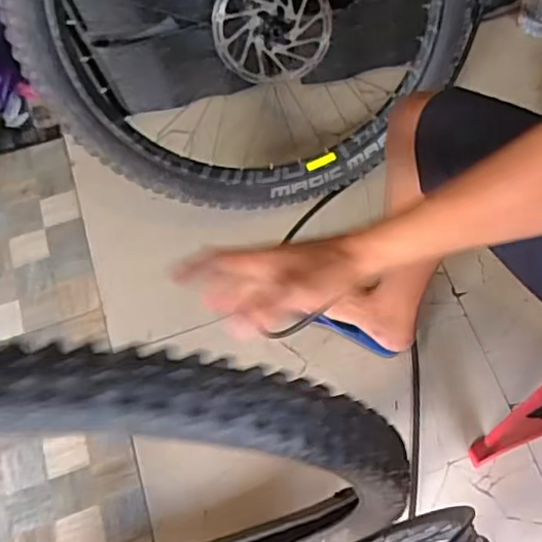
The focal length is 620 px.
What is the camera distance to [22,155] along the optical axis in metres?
1.354

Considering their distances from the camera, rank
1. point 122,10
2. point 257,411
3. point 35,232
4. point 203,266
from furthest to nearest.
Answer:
1. point 35,232
2. point 122,10
3. point 203,266
4. point 257,411

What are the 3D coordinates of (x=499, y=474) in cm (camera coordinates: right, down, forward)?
(36.6, 32.6, 93.5)

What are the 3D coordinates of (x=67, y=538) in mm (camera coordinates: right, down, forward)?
(-295, 407, 1014)

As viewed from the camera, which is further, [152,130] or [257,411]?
[152,130]

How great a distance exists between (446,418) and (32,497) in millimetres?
656

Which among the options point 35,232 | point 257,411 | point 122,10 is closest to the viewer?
point 257,411

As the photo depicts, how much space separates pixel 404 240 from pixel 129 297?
79.2 cm

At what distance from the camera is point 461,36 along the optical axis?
1.043 meters

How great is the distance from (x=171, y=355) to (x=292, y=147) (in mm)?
844

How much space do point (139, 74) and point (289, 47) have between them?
1.218 ft

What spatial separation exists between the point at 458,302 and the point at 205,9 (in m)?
0.684

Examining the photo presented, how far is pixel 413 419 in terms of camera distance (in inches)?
39.39

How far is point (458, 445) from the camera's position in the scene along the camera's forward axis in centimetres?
97.4

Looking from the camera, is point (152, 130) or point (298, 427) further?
point (152, 130)

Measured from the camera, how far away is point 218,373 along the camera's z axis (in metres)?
0.475

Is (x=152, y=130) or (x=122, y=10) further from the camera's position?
(x=152, y=130)

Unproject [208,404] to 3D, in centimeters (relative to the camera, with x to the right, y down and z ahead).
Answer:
(-4.0, 9.6, 45.8)

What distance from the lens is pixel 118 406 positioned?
0.438 meters

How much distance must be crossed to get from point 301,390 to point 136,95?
2.993 ft

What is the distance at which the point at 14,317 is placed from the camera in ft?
3.917

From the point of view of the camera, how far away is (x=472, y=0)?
3.263ft

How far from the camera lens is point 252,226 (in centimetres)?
123.2
